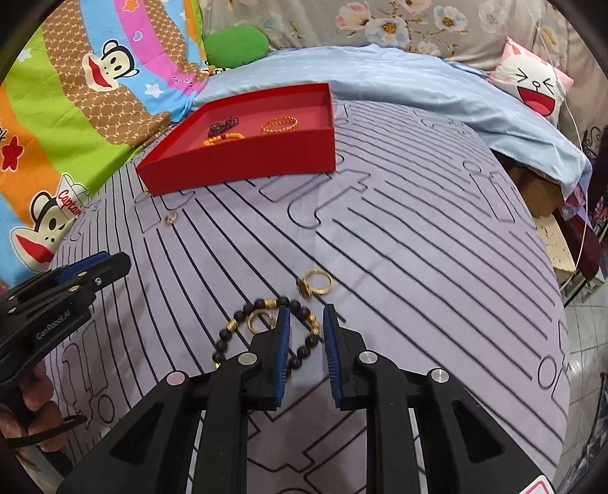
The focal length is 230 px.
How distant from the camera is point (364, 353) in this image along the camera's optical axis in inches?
3.14

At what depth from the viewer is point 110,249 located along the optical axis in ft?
0.704

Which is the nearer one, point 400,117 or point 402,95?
point 400,117

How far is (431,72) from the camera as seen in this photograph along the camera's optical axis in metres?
0.528

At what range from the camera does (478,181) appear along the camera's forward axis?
20.4 centimetres

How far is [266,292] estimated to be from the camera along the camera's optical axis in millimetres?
161

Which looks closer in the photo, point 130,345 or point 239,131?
point 130,345

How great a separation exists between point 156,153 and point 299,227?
242 millimetres

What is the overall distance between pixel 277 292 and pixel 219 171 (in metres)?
0.156

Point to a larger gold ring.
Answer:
[317,283]

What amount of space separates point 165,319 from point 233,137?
293 millimetres

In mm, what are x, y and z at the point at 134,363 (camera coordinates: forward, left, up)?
(132, 132, -84)

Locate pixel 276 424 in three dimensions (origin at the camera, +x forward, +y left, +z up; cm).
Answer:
(10.7, 1.6, -9.5)

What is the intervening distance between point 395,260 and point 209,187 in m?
0.211

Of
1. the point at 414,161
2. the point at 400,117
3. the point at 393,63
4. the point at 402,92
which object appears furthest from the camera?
the point at 393,63

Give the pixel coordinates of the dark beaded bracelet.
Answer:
(266, 327)

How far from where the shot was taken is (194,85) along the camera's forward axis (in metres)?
0.538

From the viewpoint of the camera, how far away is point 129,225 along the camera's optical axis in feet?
0.769

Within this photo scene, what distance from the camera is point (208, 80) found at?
626mm
